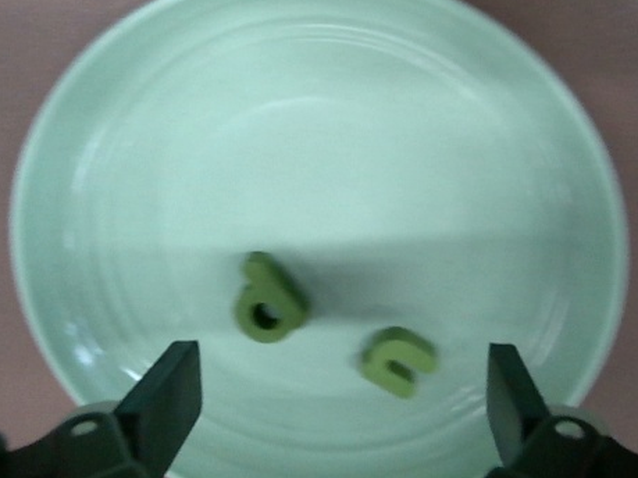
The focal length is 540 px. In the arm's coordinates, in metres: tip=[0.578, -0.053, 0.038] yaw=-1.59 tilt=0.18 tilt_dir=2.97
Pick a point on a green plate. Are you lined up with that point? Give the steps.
Green plate: at (337, 120)
Spot straight below the gripper: (352, 308)
Gap right in the image ≈ -0.003 m
Gap up in the image ≈ 0.073 m
Image right, in the arm's axes = (cos(yaw), sin(yaw)) = (cos(-1.59), sin(-1.59)) = (-0.019, -1.000)
Image up, in the arm's axes = (-sin(yaw), cos(yaw)) = (1.000, -0.019)
Move = gap right · image right + gap up · image up = -0.003 · (-0.019, -1.000) + 0.073 · (1.000, -0.019) = (0.073, 0.002) m
Target = tip + move = (0.578, -0.053) + (0.073, 0.002) = (0.651, -0.051) m
Length of the move = √(0.073² + 0.002²) = 0.073 m
Lined up (within 0.02 m)? 0.073 ≥ 0.02, so no
